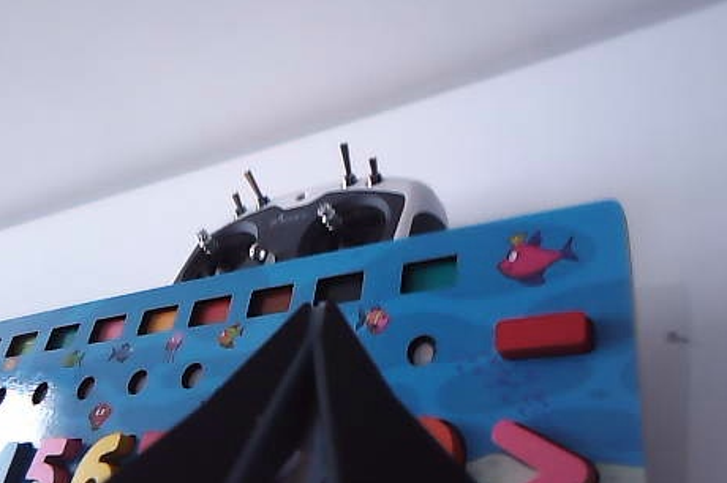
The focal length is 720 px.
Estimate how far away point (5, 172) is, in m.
0.818
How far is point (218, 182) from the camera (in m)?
0.675
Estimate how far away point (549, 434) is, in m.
0.241
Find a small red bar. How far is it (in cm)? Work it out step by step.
Position in the image: (557, 333)
Endpoints: (494, 339), (592, 331)
Size in the image = sqrt((592 - 494)^2 + (339 - 331)^2) = 98 px
Real size ≈ 3.4 cm
Distance from the camera = focal length * real size / size in the image = 720 * 3.4 / 98 = 25.0 cm
